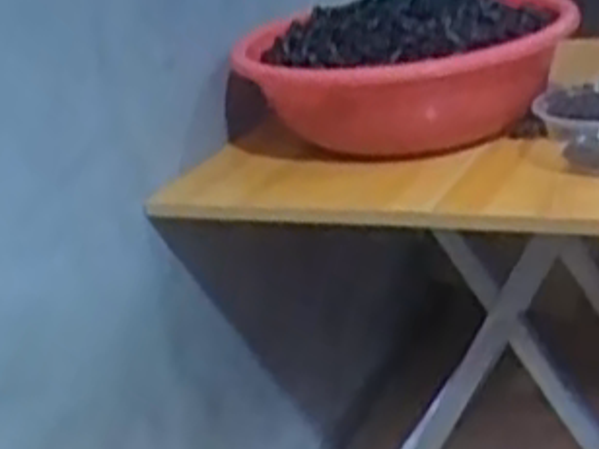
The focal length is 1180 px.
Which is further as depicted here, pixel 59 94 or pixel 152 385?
pixel 152 385

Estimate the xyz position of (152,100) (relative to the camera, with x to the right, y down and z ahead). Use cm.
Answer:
(-14.7, -12.5, 120.0)

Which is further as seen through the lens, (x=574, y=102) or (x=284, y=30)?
(x=284, y=30)

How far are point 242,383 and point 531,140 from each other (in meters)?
0.483

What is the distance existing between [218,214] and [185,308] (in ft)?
0.411

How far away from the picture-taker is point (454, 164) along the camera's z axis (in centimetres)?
120.2

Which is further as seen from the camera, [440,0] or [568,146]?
[440,0]

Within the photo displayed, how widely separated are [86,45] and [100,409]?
35.6 centimetres

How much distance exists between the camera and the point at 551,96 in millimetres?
1111

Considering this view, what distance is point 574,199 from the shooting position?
3.762ft

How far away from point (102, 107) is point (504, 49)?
0.397 m

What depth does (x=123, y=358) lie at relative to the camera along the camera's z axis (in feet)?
3.965

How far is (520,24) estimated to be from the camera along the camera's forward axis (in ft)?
4.024

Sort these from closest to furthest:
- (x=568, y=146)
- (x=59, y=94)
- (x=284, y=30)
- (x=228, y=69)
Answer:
1. (x=59, y=94)
2. (x=568, y=146)
3. (x=228, y=69)
4. (x=284, y=30)

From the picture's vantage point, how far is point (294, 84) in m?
1.218

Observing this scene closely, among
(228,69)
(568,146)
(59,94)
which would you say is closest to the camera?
(59,94)

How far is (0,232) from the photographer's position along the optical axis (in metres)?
1.030

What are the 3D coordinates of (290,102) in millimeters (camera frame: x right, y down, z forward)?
(-9, -130, 1254)

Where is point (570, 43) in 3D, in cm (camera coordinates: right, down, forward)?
(33.5, -22.4, 143.9)

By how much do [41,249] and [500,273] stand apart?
0.501 m

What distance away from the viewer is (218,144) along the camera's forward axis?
140.7cm

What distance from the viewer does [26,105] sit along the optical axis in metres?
1.024
